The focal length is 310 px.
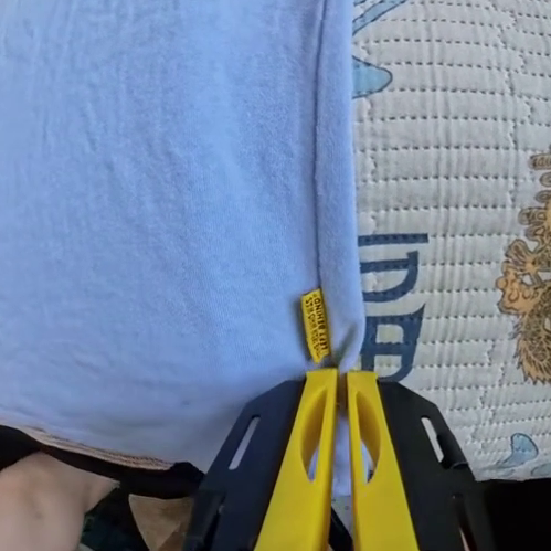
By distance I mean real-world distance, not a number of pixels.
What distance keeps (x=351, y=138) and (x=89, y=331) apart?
227 mm

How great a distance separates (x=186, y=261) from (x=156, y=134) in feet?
0.271

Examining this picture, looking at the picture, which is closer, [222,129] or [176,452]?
[222,129]

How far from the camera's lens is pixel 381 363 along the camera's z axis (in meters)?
0.191

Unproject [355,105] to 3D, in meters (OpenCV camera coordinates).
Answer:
(0.039, -0.100, 0.168)

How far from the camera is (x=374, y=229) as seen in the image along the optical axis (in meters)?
0.179

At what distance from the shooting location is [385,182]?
173mm

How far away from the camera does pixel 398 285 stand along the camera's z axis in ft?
0.596

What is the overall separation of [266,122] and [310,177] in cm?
4.2

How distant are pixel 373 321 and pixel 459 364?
0.069 meters

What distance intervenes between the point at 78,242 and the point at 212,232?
4.36 inches

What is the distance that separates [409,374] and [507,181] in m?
0.141

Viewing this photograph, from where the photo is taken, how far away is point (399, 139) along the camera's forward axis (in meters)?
0.164

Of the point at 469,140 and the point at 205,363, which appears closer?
the point at 469,140

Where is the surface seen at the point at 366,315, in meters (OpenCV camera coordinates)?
(0.057, 0.024, 0.188)

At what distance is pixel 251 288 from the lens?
0.193 meters

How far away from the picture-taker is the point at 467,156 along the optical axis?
0.154 m

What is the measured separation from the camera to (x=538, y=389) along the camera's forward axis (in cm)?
15.9

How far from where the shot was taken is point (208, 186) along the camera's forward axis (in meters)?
0.186

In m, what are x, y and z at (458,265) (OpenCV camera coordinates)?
(0.108, -0.012, 0.168)
